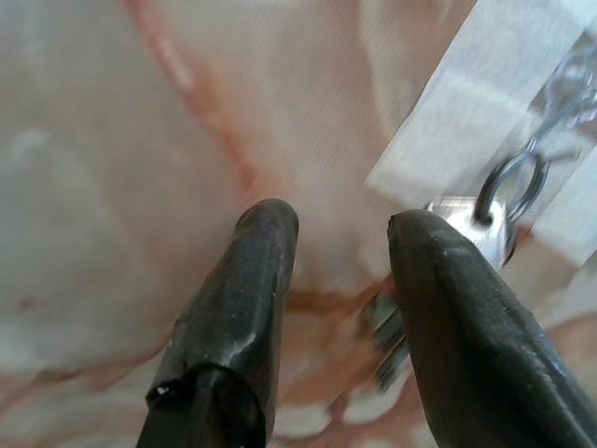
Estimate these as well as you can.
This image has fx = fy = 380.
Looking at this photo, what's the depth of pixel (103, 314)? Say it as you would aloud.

thirteen centimetres

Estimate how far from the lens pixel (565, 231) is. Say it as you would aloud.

fourteen centimetres

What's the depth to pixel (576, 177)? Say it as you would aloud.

fourteen centimetres

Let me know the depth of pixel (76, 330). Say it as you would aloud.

thirteen centimetres

